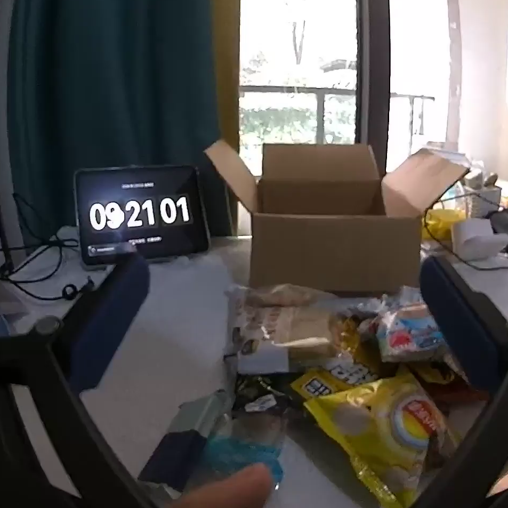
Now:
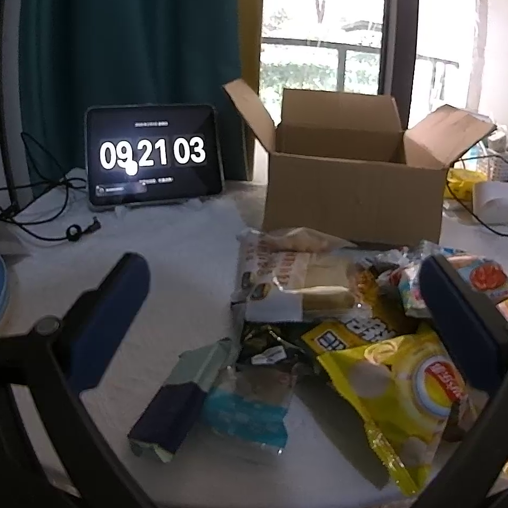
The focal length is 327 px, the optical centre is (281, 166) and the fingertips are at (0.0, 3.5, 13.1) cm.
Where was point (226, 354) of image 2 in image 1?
[222, 403]
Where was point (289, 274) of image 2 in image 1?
[275, 329]
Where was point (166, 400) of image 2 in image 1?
[170, 446]
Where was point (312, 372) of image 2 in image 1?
[301, 416]
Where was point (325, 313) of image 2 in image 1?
[310, 362]
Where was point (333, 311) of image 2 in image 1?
[318, 360]
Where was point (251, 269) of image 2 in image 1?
[240, 324]
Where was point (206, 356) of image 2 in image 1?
[204, 406]
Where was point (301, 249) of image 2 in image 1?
[285, 304]
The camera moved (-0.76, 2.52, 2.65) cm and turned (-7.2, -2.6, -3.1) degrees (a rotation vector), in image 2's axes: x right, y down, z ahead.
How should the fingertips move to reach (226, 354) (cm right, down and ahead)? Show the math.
Same point in image 1: (222, 403)
Lens distortion: too large to triangulate
Estimated depth ~ 22.3 cm
Right of the camera ~ -4.3 cm
Down from the camera ~ 14.7 cm
Offset = (right, down, depth) - fingertips = (-4.3, 14.7, 22.3) - (0.0, 3.5, 13.1) = (-4.3, 11.2, 9.2) cm
Between the fingers? no
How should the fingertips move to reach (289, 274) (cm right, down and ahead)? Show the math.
Same point in image 1: (275, 329)
Lens distortion: too large to triangulate
Estimated depth ~ 29.6 cm
Right of the camera ~ 0.8 cm
Down from the camera ~ 10.2 cm
Offset = (right, down, depth) - fingertips = (0.8, 10.2, 29.6) - (0.0, 3.5, 13.1) = (0.8, 6.7, 16.5) cm
Between the fingers? no
